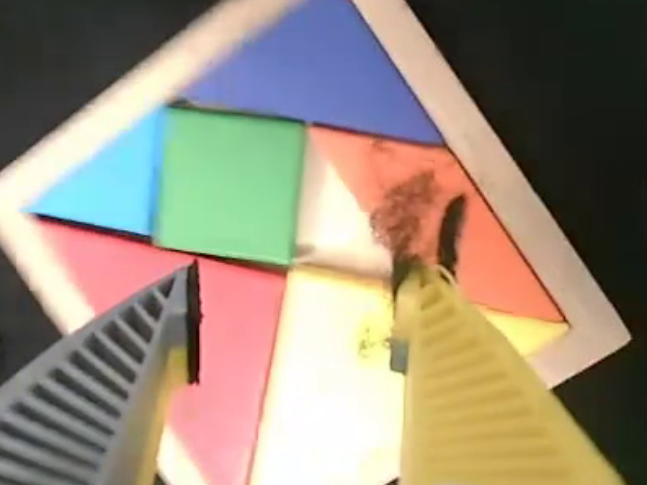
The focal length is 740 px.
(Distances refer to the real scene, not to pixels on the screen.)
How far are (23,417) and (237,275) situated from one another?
0.104 meters

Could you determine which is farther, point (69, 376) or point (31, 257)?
point (31, 257)

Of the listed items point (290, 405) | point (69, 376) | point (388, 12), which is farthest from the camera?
point (290, 405)

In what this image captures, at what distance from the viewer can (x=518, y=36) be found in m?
0.181

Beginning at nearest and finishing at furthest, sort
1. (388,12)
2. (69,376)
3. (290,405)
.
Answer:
(69,376) < (388,12) < (290,405)

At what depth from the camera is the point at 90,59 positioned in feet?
0.614

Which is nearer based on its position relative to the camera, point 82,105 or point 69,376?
point 69,376

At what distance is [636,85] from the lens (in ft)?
0.599

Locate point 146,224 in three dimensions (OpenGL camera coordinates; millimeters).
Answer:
(-47, 5, -193)

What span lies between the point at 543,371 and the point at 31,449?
13.9cm

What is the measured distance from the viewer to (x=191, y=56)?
0.601 feet

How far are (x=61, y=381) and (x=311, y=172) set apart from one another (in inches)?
3.99

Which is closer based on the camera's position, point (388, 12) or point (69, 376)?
point (69, 376)

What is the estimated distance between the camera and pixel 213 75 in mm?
184

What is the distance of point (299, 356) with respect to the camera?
197 mm

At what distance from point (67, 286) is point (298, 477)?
0.262 feet

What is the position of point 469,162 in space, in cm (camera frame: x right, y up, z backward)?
(3.5, 2.0, -18.5)

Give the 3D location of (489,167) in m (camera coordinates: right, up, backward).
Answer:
(0.040, 0.018, -0.186)

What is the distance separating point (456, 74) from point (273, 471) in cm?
11.3

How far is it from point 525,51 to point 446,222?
4.5cm

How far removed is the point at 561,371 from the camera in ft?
0.633

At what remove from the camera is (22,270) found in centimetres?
20.1

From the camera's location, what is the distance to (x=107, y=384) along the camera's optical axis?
0.100 metres
